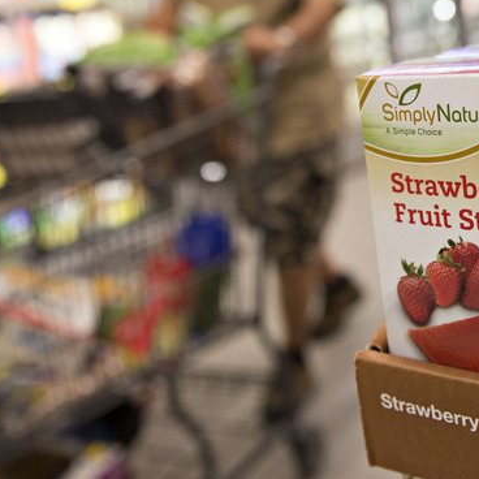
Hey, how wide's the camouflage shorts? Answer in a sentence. The span of the camouflage shorts from edge to edge is 0.40 m.
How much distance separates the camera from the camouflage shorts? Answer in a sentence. In camera coordinates, the camouflage shorts has a depth of 3.83 m.
